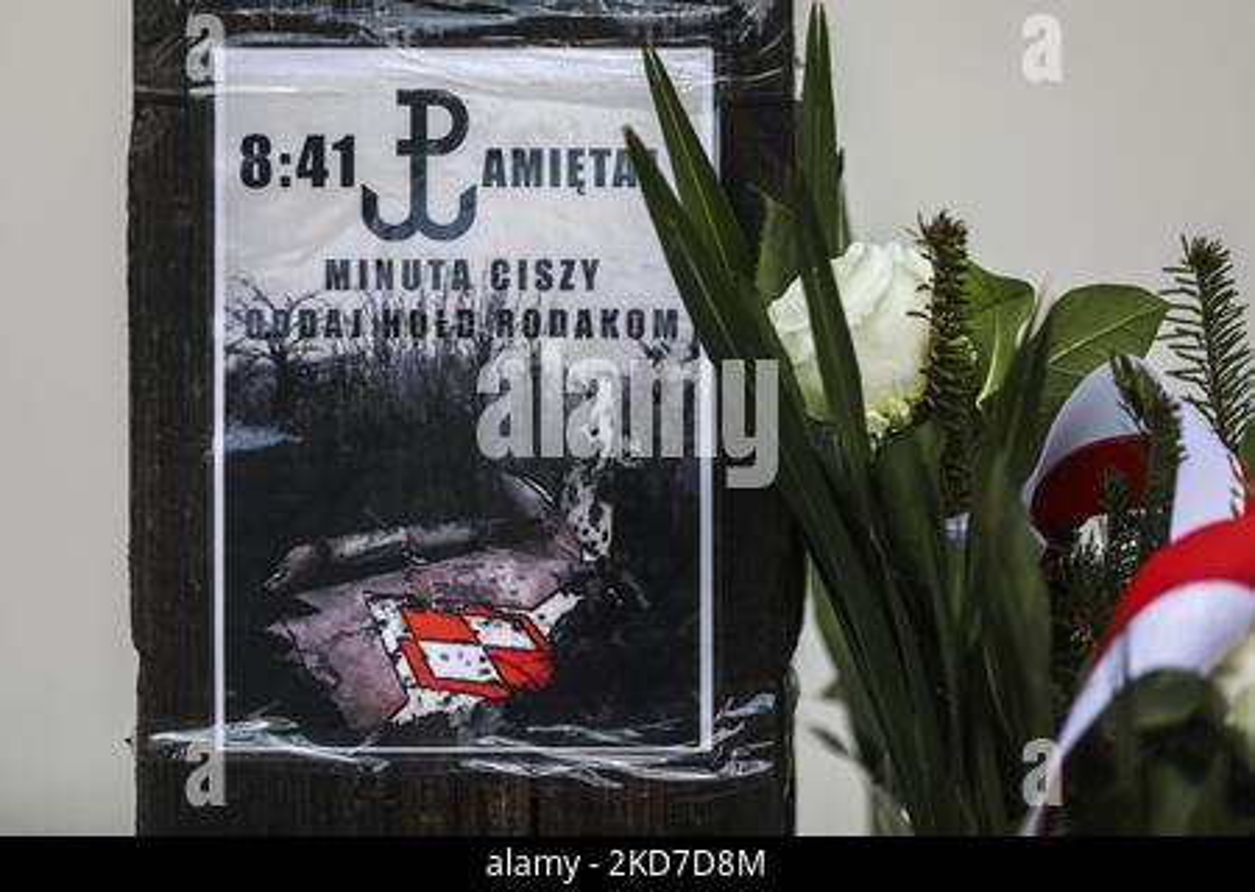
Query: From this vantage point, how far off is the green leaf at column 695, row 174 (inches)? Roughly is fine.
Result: About 43 in
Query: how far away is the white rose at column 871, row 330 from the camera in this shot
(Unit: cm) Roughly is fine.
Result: About 106 cm
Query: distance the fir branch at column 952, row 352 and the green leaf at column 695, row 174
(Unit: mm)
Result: About 121 mm
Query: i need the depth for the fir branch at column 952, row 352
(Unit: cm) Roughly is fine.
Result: About 107 cm
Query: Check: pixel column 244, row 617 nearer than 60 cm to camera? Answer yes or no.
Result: No
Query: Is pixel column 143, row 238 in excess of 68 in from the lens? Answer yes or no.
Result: No
